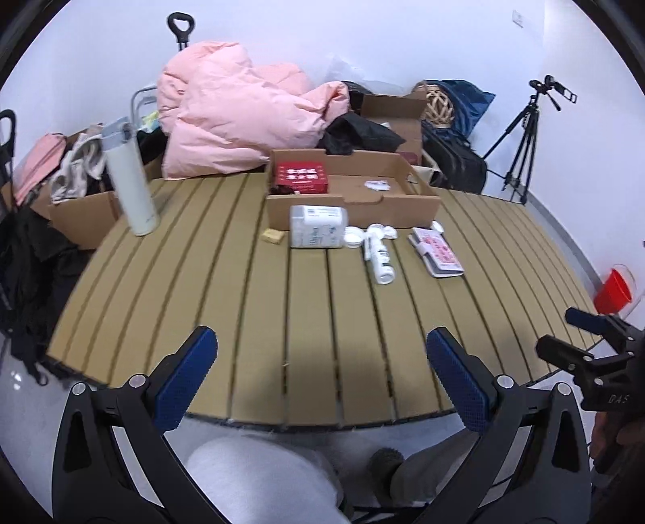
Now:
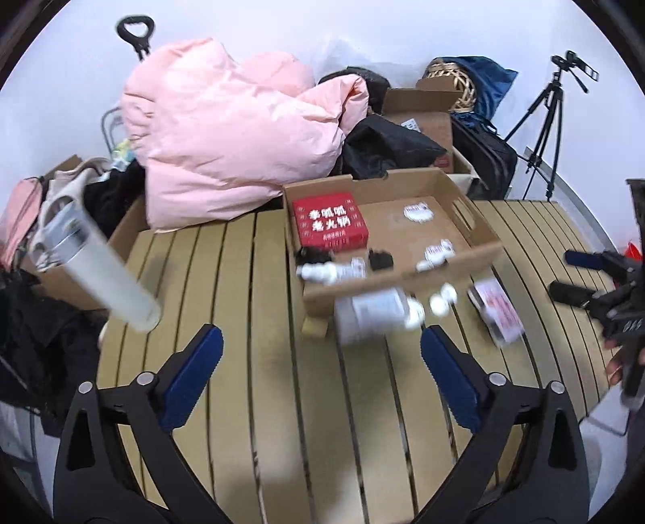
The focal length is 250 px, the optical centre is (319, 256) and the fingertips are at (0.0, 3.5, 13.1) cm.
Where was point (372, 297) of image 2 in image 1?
[319, 207]
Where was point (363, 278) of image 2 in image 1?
[315, 197]
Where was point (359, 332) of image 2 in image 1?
[304, 227]
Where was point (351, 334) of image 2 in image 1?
[299, 230]
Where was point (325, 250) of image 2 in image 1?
[293, 189]
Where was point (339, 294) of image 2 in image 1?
[293, 203]
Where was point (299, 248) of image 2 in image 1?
[274, 188]
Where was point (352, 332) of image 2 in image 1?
[299, 228]
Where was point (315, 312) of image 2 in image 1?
[275, 223]
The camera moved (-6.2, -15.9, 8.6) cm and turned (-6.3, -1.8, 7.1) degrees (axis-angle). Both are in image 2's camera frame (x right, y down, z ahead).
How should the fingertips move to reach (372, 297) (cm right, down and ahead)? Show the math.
Same point in image 1: (319, 207)
Lens distortion: small
With the camera's turn undone = (319, 207) rotated by (6.3, 1.8, -7.1) degrees = (319, 178)
Parallax in y = 178 - 297 = -119 px
Pixels from centre = 178 - 256 = -78 px
Depth = (focal length × move down - pixels from centre × move ahead) / parallax = (250 × (-15.9) - (-78) × 8.6) / (-119) = (-3975 - (-670.8)) / (-119) = -3304.2 / (-119) = 27.8 cm
Right of the camera = (x - centre x) × depth / focal length = (372 - 319) × 27.8 / 250 = 5.9 cm
Down from the camera = (y - centre y) × depth / focal length = (297 - 256) × 27.8 / 250 = 4.6 cm
From the fingertips = (right, down, depth) - fingertips = (5.9, 4.6, 27.8) - (0.0, 3.5, 13.1) = (5.9, 1.1, 14.7) cm
Between the fingers? no
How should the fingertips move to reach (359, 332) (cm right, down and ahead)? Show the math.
Same point in image 1: (304, 227)
Lens distortion: small
With the camera's turn undone = (304, 227) rotated by (6.3, 1.8, -7.1) degrees = (306, 200)
Parallax in y = 200 - 332 = -132 px
Pixels from centre = 200 - 256 = -56 px
Depth = (focal length × move down - pixels from centre × move ahead) / parallax = (250 × (-15.9) - (-56) × 8.6) / (-132) = (-3975 - (-481.6)) / (-132) = -3493.4 / (-132) = 26.5 cm
Right of the camera ≈ 4.4 cm
Down from the camera ≈ 8.4 cm
From the fingertips = (right, down, depth) - fingertips = (4.4, 8.4, 26.5) - (0.0, 3.5, 13.1) = (4.4, 4.9, 13.4) cm
Between the fingers? no
